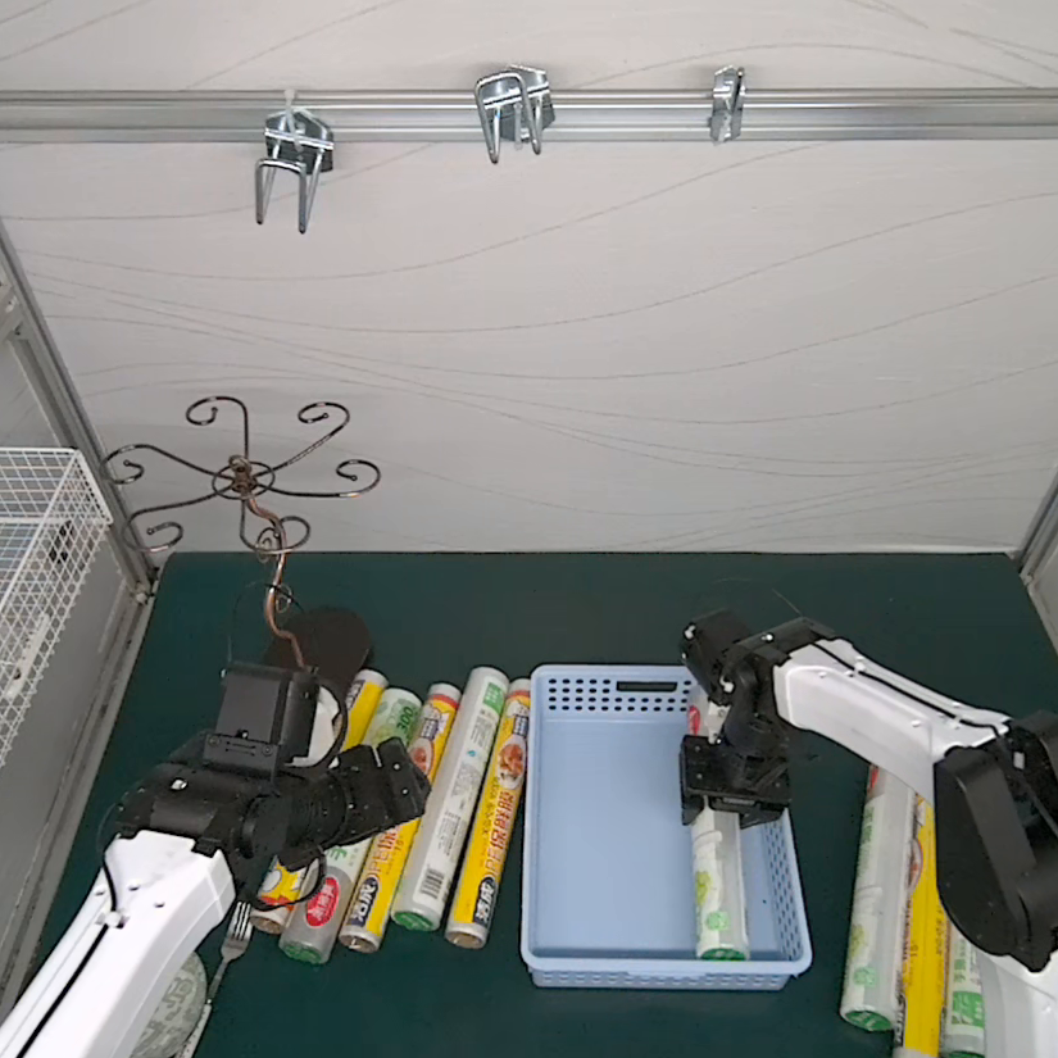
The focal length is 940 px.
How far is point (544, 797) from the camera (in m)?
1.008
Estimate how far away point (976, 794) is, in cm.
54.4
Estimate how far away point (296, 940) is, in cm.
86.6
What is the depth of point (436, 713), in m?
1.034
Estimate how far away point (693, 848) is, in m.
0.915
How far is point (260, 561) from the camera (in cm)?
93.0
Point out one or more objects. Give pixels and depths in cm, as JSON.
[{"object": "white translucent wrap roll", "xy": [419, 908], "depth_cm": 88.8}, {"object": "thin yellow wrap roll", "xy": [477, 891], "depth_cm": 90.2}, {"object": "brown metal hook stand", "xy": [248, 484], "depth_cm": 86.2}, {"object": "silver green grape wrap roll", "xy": [321, 929], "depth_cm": 87.7}, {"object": "yellow PE wrap roll", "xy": [389, 862], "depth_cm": 92.1}, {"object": "metal fork", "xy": [241, 921], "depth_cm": 91.0}]
